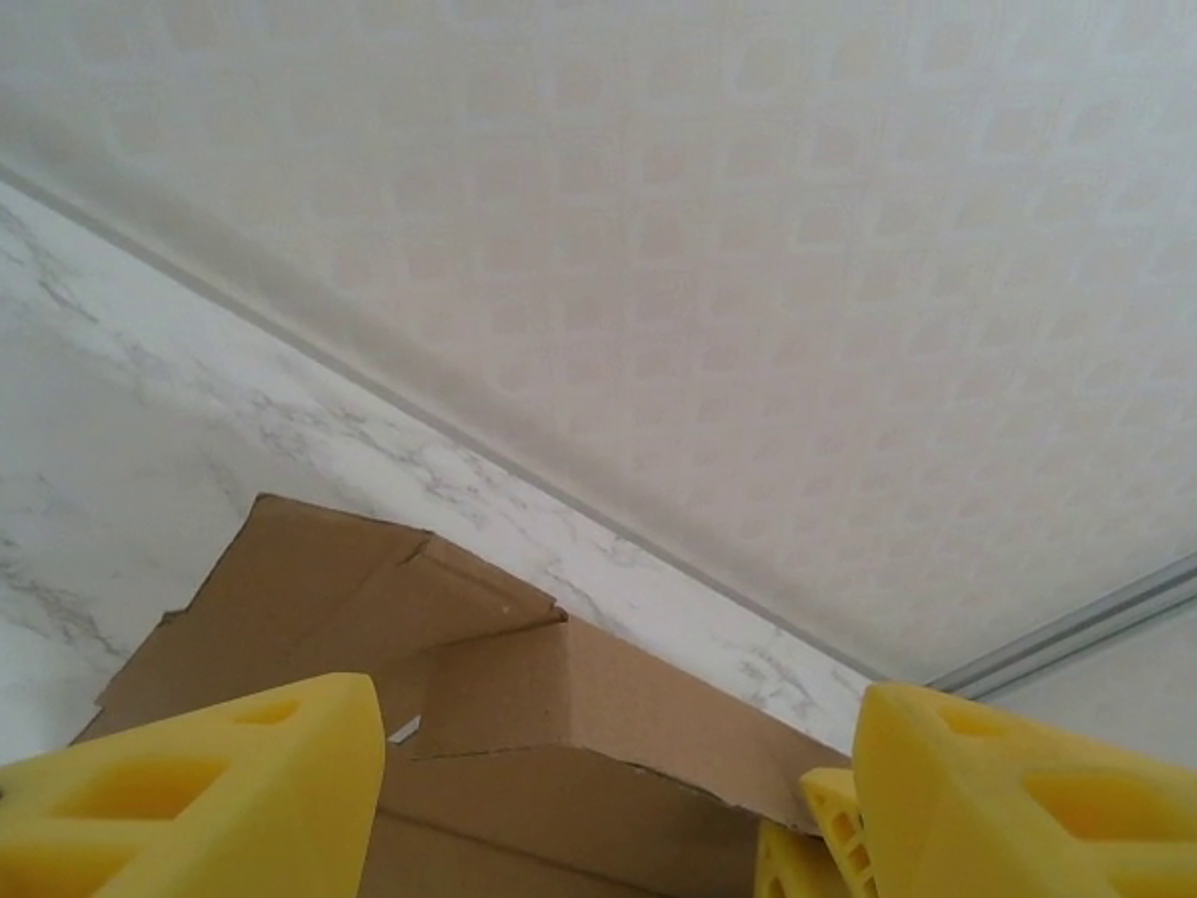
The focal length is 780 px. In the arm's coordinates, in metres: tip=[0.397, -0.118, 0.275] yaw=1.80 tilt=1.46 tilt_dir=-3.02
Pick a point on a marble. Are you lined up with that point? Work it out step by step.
Marble: pixel (140, 410)
Spot straight below the gripper: below the picture
Offset right in the picture: about -0.087 m
Offset up in the picture: about 0.257 m
Picture right, in the arm's axes = (cos(yaw), sin(yaw)) = (cos(1.80), sin(1.80)) = (-0.227, 0.974)
Picture up, in the arm's axes = (-sin(yaw), cos(yaw)) = (-0.974, -0.227)
Move = offset right * picture right + offset up * picture up = -0.087 * (-0.227, 0.974) + 0.257 * (-0.974, -0.227) = (-0.231, -0.143) m
Target = tip + move = (0.397, -0.118) + (-0.231, -0.143) = (0.166, -0.261) m
Distance to move = sqrt((-0.231)^2 + (-0.143)^2) = 0.272 m
Lined up (within 0.02 m)? 0.272 >= 0.02, so no
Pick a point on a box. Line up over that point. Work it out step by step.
Box: pixel (579, 793)
Spot straight below the gripper: below the picture
Offset right in the picture: about 0.141 m
Offset up in the picture: about 0.117 m
Picture right, in the arm's axes = (cos(yaw), sin(yaw)) = (cos(1.80), sin(1.80)) = (-0.227, 0.974)
Picture up, in the arm's axes = (-sin(yaw), cos(yaw)) = (-0.974, -0.227)
Move = offset right * picture right + offset up * picture up = 0.141 * (-0.227, 0.974) + 0.117 * (-0.974, -0.227) = (-0.146, 0.111) m
Target = tip + move = (0.397, -0.118) + (-0.146, 0.111) = (0.251, -0.007) m
Distance to move = sqrt((-0.146)^2 + 0.111^2) = 0.183 m
Lined up before moving (within 0.02 m)? 0.183 >= 0.02, so no
